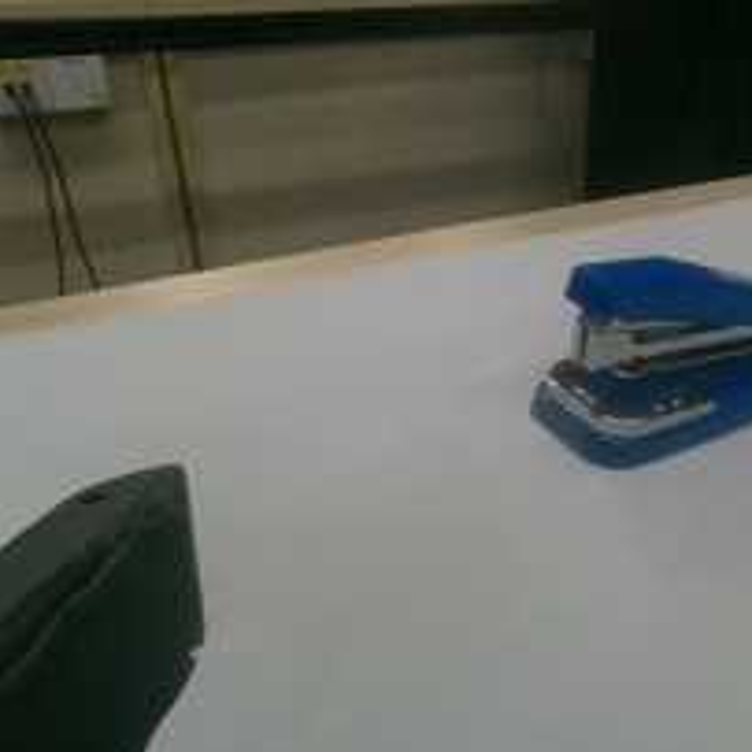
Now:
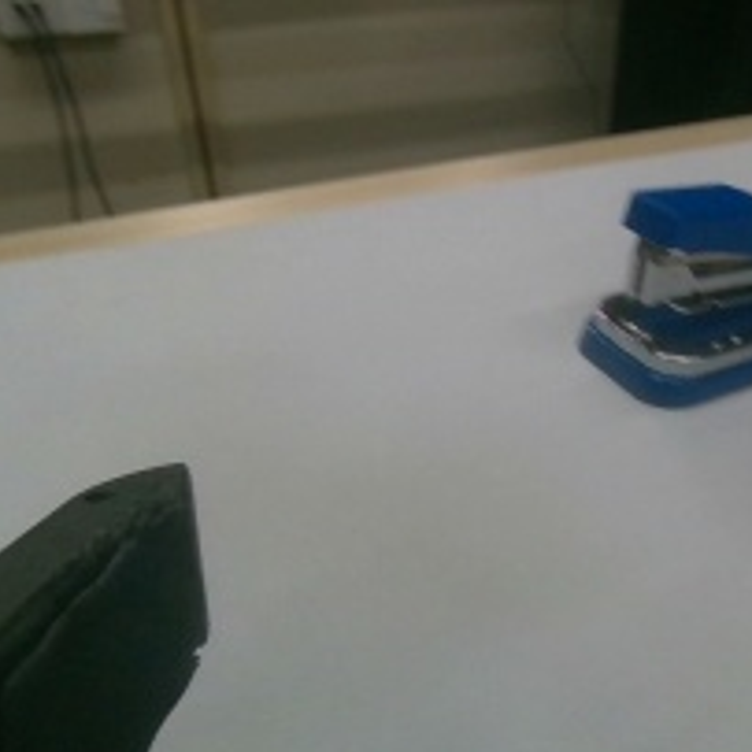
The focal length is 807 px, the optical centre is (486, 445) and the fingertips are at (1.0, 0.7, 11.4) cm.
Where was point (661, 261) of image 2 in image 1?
[601, 329]
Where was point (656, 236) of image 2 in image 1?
[596, 307]
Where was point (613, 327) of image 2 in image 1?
[561, 392]
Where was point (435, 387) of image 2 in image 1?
[394, 452]
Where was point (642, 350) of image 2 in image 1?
[588, 413]
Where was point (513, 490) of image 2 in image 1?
[464, 550]
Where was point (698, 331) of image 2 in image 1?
[641, 394]
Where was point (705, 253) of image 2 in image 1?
[643, 322]
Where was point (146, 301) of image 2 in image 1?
[123, 375]
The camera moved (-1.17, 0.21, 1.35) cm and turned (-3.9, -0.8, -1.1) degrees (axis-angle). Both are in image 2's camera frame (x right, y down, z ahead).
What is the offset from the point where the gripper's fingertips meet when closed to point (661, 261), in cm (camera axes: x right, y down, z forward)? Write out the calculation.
Match in image 1: (601, 329)
Lens distortion: small
Without the rotation = (601, 329) rotated by (3.9, 0.8, 1.1) degrees = (617, 274)
Shift in x = 617 - 661 = -44 px
Pixels from centre = 617 - 486 = 131 px
Depth = (focal length * move right - pixels from centre * move ahead) / shift = (807 * (-1.17) - 131 * 1.35) / (-44) = (-944.19 - 176.85) / (-44) = -1121.04 / (-44) = 25.5 cm
Right of the camera = (x - centre x) * depth / focal length = (661 - 486) * 25.5 / 807 = 5.5 cm
Down from the camera = (y - centre y) * depth / focal length = (261 - 445) * 25.5 / 807 = -5.8 cm
Offset = (right, down, depth) - fingertips = (5.5, -5.8, 25.5) - (1.0, 0.7, 11.4) = (4.5, -6.5, 14.1) cm
Is that point where the fingertips would close? no
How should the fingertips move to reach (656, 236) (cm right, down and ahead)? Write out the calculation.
Match in image 1: (596, 307)
Lens distortion: small
Without the rotation = (596, 307) rotated by (3.9, 0.8, 1.1) degrees = (612, 252)
Shift in x = 612 - 656 = -44 px
Pixels from centre = 612 - 486 = 126 px
Depth = (focal length * move right - pixels from centre * move ahead) / shift = (807 * (-1.17) - 126 * 1.35) / (-44) = (-944.19 - 170.1) / (-44) = -1114.29 / (-44) = 25.3 cm
Right of the camera = (x - centre x) * depth / focal length = (656 - 486) * 25.3 / 807 = 5.3 cm
Down from the camera = (y - centre y) * depth / focal length = (236 - 445) * 25.3 / 807 = -6.6 cm
Offset = (right, down, depth) - fingertips = (5.3, -6.6, 25.3) - (1.0, 0.7, 11.4) = (4.3, -7.3, 13.9) cm
Is that point where the fingertips would close? no
